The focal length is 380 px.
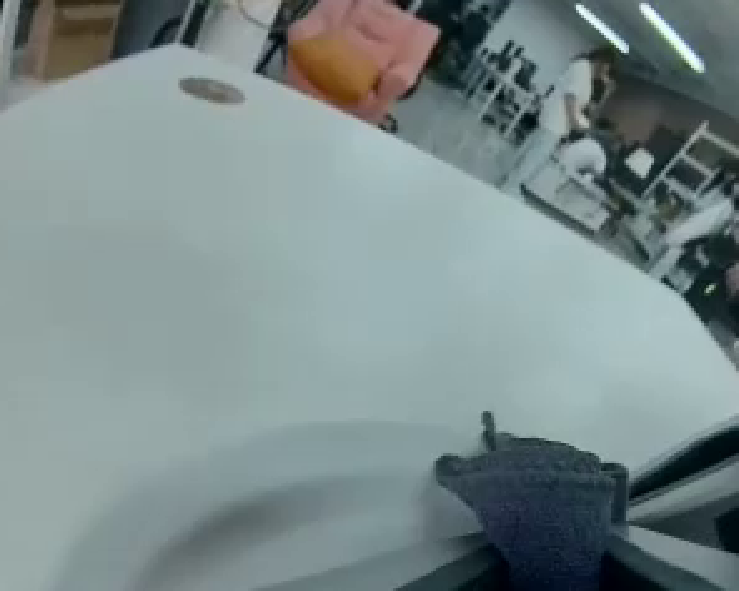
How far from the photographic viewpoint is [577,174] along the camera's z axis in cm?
364.5

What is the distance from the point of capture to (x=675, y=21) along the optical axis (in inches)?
123.97

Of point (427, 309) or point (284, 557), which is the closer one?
point (284, 557)

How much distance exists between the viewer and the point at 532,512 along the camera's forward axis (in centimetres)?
6.7

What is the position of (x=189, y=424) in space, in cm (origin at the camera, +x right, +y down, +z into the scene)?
(-6.6, 4.3, 13.8)

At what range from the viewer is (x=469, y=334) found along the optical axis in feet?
0.744

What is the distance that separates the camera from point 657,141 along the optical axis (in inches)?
162.97

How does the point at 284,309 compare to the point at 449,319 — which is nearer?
the point at 284,309

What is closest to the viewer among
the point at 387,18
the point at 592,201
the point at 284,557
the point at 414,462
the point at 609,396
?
the point at 284,557

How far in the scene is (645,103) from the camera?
4272mm

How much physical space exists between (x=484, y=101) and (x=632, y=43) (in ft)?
7.814

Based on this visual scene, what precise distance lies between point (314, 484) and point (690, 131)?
19.563 feet

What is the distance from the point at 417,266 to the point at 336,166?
116 mm

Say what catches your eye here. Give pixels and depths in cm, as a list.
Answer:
- plate (206,514): 11.6 cm
- cloth (547,529): 6.5 cm

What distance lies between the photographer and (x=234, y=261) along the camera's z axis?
20.2cm

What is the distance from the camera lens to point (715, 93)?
3427 millimetres

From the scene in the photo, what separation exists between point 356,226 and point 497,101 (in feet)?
18.658

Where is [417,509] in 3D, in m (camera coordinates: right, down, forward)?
(0.013, 0.082, 0.136)
